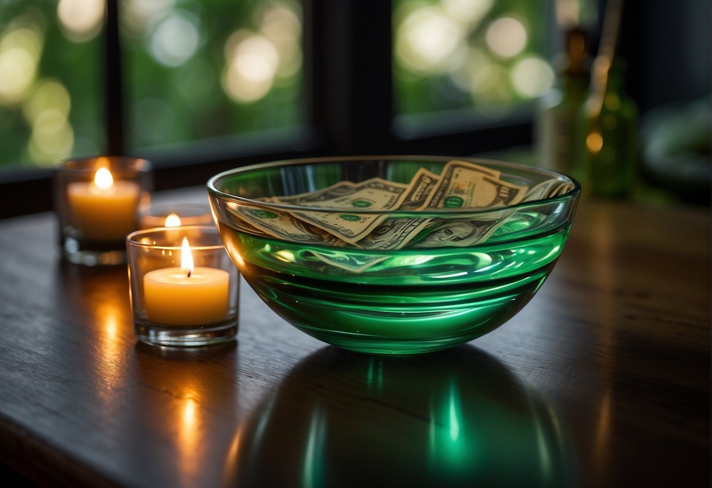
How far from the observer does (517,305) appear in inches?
23.0

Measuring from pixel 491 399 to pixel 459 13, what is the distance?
319 cm

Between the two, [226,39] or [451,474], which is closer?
[451,474]

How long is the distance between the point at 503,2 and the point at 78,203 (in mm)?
3045

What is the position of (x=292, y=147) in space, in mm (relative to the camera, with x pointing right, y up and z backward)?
(-190, 289, -2457)

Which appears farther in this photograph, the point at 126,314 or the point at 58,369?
the point at 126,314

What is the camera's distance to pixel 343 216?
60 cm

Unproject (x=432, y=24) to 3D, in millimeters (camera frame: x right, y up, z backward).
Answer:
(316, 904, -3371)

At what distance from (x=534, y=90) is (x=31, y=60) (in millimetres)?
2106

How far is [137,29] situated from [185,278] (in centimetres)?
261

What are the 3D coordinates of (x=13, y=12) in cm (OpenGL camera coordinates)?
(-119, 81, -285)

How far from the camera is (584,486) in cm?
43

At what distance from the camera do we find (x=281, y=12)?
3.45 metres

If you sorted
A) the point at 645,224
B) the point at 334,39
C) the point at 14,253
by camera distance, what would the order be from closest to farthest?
1. the point at 14,253
2. the point at 645,224
3. the point at 334,39

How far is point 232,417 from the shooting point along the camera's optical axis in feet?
1.66

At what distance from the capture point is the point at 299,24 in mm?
2473

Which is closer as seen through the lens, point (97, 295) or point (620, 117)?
point (97, 295)

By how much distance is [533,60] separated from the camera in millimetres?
3643

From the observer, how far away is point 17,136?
299 cm

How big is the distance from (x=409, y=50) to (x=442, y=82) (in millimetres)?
227

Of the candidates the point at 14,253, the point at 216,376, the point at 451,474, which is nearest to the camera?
the point at 451,474

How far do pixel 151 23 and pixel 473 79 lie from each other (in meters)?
1.36

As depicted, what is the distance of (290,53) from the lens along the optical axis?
11.0 feet
